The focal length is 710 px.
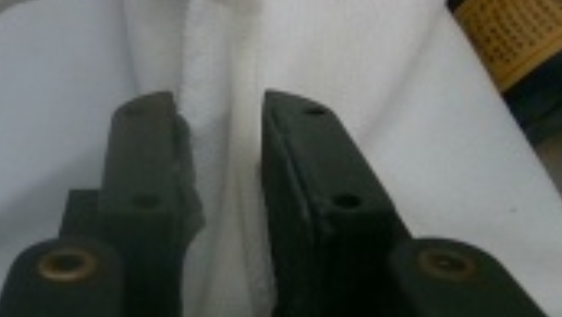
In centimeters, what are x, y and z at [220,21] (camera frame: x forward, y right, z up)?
(9.8, -0.9, 1.9)

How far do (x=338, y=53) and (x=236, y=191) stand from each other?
6.8cm

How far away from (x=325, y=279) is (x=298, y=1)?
0.087 metres

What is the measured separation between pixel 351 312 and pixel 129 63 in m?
0.155

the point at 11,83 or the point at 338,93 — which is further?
the point at 11,83

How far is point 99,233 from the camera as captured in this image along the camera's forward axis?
79 mm

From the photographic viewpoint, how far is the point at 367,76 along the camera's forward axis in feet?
0.521

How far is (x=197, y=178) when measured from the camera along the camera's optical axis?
0.311 feet

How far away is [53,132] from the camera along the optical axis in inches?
7.92

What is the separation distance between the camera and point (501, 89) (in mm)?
176

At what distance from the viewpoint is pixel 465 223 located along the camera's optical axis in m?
0.166

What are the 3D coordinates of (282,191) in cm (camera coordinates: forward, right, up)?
(9.0, 0.0, -0.4)

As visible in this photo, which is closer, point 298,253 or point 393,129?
point 298,253

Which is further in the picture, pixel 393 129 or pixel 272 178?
pixel 393 129

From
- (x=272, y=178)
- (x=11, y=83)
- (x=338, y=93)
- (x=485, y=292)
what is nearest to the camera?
(x=485, y=292)

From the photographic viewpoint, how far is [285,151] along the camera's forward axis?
0.092 meters

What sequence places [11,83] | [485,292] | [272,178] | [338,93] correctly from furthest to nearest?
[11,83] > [338,93] > [272,178] > [485,292]

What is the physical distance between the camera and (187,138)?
97 mm

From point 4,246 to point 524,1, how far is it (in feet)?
0.460

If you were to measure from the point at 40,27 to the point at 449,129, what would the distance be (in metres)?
0.124

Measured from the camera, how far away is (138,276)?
7.7 cm

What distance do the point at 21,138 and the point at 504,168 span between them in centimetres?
12.7

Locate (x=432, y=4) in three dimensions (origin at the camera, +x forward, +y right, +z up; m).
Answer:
(0.169, 0.034, 0.035)
